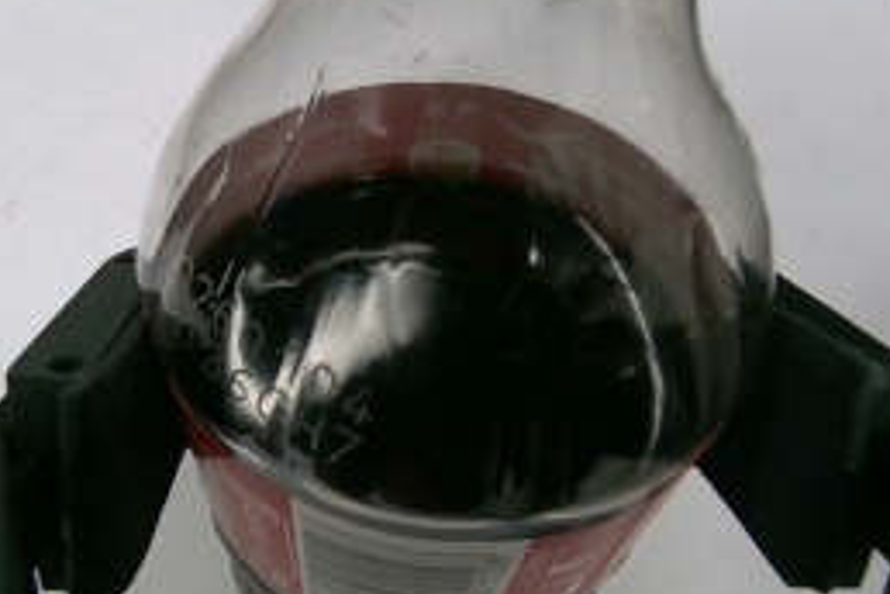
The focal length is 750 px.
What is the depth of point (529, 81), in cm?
6.5
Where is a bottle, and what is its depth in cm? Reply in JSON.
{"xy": [457, 274], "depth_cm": 6.8}
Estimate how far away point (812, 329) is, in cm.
8.1
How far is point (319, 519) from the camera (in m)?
0.07
